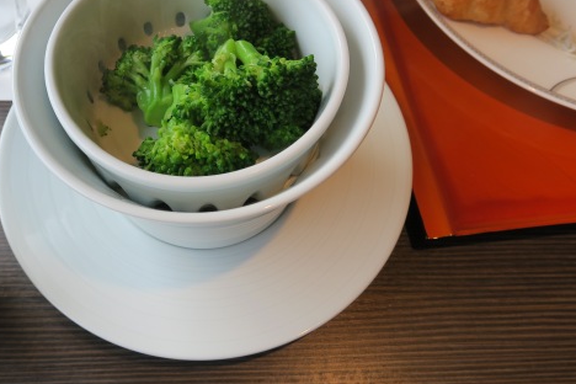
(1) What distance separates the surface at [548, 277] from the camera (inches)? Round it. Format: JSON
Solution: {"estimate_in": 13}
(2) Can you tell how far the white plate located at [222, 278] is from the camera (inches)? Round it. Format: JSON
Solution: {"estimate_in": 12}
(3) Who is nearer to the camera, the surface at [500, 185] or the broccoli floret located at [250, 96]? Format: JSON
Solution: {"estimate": "broccoli floret located at [250, 96]"}
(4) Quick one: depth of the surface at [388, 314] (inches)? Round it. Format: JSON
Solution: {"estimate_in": 13}
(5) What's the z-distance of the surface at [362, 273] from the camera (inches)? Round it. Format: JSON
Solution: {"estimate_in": 12}
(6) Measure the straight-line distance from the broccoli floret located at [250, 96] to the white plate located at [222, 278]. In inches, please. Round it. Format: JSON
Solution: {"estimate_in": 3}
